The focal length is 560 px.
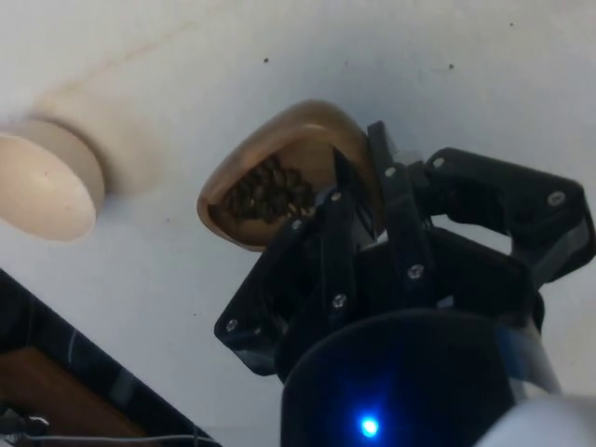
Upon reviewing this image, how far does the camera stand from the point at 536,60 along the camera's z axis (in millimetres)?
360

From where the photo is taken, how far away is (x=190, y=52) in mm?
414

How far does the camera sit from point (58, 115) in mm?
488

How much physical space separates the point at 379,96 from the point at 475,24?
0.078 metres

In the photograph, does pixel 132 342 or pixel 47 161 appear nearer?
pixel 47 161

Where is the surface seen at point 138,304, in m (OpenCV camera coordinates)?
(-0.189, 0.084, 0.666)

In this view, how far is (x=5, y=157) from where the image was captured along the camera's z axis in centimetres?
50.3

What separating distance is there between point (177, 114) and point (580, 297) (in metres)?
0.375

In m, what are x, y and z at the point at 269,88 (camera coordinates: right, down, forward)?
(-0.022, -0.107, 0.418)

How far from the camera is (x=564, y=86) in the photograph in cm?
36.8

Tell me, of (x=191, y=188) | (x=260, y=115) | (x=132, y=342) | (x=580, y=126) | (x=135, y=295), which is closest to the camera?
(x=580, y=126)

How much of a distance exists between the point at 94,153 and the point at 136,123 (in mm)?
62

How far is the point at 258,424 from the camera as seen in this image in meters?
0.807

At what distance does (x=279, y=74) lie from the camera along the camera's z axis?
1.341 ft

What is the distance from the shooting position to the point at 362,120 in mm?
420

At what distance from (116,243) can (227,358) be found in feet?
0.675

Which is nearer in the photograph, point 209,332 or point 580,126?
point 580,126

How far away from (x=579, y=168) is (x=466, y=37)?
131mm

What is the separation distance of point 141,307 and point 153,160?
0.769 feet

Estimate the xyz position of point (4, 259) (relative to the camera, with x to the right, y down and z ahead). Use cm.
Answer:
(-34.5, 3.0, 66.6)

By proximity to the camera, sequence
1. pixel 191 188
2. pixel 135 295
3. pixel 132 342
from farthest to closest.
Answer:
pixel 132 342 > pixel 135 295 > pixel 191 188

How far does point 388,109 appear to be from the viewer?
40.8 centimetres

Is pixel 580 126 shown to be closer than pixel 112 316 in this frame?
Yes
